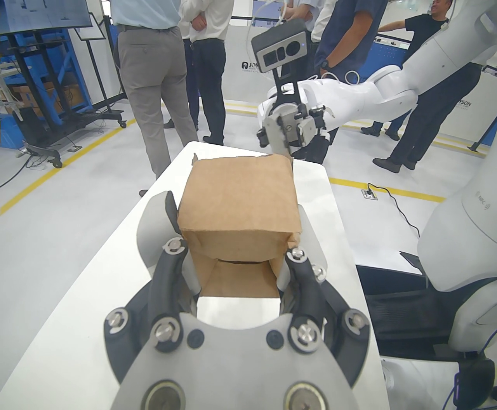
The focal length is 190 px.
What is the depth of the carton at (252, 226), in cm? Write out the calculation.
Actual size ≈ 6.3 cm
Opposite edges: (182, 231), (301, 224)
Apparent size = sqrt((301 - 182)^2 + (231 - 224)^2) = 119 px
Distance = focal length * actual size / apparent size = 190 * 6.3 / 119 = 10.1 cm
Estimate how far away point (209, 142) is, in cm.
206.2
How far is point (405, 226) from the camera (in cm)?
139.1
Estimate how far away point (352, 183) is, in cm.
176.2
